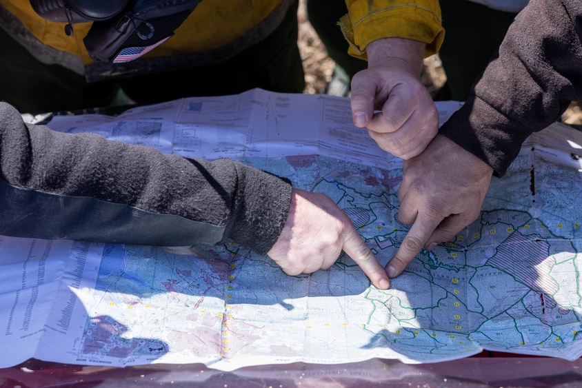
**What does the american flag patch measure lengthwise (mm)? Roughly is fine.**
82 mm

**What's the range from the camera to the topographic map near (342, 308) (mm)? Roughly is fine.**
1116 mm

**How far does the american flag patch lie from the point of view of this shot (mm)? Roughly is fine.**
1130 mm

